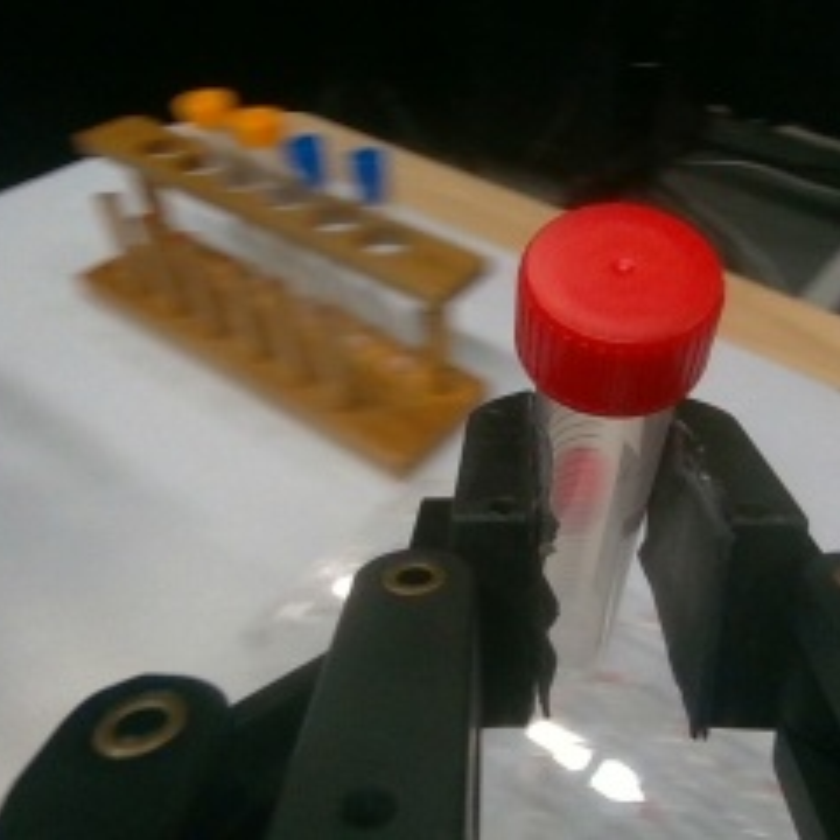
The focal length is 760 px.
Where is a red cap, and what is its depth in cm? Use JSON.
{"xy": [621, 271], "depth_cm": 6.2}
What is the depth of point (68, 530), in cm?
31.9
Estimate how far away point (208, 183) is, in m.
0.36
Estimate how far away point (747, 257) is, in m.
1.65
